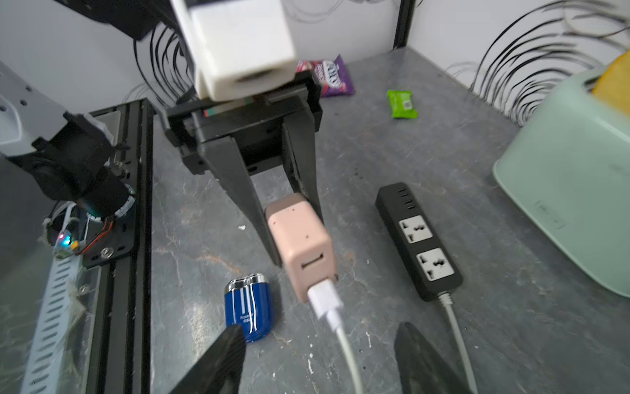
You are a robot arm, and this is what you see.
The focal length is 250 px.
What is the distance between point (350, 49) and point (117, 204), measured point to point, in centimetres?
67.1 centimetres
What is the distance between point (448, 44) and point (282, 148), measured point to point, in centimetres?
65.3 centimetres
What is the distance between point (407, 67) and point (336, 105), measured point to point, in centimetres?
24.0 centimetres
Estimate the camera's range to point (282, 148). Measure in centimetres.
18.1 centimetres
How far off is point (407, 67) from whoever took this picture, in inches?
24.9 inches
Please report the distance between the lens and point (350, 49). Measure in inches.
28.2 inches
